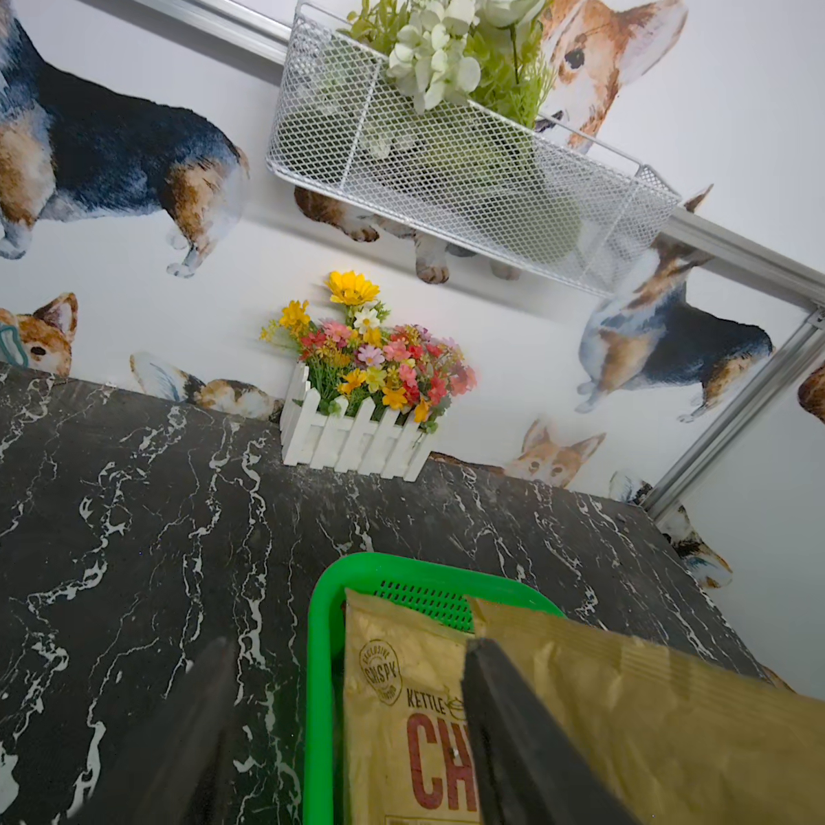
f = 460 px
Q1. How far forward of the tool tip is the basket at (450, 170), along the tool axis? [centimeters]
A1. Around 39.2 centimeters forward.

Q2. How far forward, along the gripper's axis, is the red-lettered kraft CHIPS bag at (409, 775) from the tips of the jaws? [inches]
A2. The red-lettered kraft CHIPS bag at (409, 775) is 4.5 inches ahead.

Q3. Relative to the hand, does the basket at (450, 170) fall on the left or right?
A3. It's right for the basket at (450, 170).

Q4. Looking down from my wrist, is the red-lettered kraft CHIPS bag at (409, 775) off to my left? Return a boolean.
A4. False

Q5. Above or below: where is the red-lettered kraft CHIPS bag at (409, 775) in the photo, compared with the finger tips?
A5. In the photo, the red-lettered kraft CHIPS bag at (409, 775) is below the finger tips.

